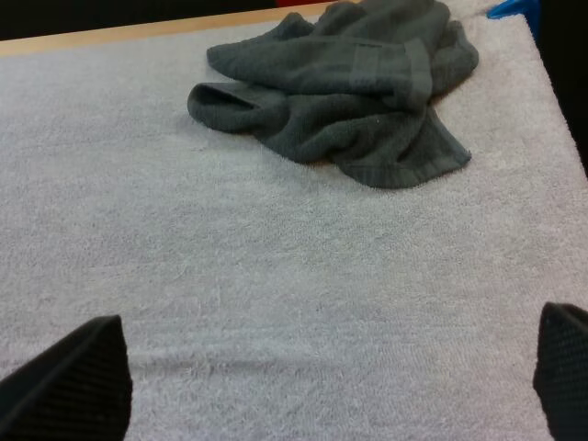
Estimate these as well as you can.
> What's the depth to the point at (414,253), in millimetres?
Looks like 406 millimetres.
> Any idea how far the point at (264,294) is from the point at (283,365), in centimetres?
They're about 6.0 centimetres apart.
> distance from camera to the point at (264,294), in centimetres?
Depth: 40.2 centimetres.
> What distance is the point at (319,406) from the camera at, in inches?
The point at (319,406) sits about 13.3 inches away.
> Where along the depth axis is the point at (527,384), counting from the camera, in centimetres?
32.7 centimetres from the camera.
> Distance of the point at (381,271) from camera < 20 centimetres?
No.
